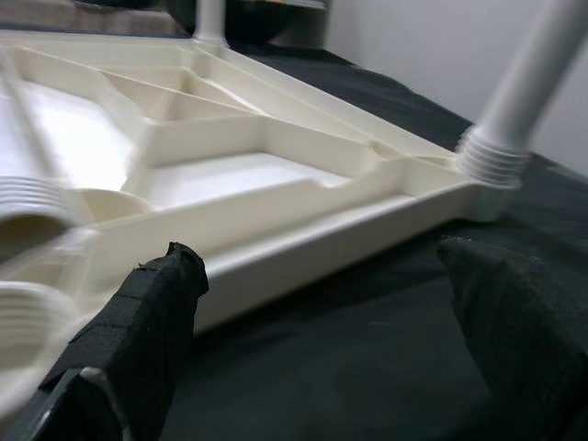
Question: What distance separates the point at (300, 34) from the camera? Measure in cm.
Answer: 94 cm

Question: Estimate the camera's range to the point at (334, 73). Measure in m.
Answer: 0.79 m

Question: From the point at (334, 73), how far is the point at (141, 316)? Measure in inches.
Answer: 32 in

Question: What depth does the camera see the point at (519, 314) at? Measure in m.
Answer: 0.07 m

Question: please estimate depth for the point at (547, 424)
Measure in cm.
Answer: 6 cm

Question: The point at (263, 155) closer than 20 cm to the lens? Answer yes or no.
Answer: no

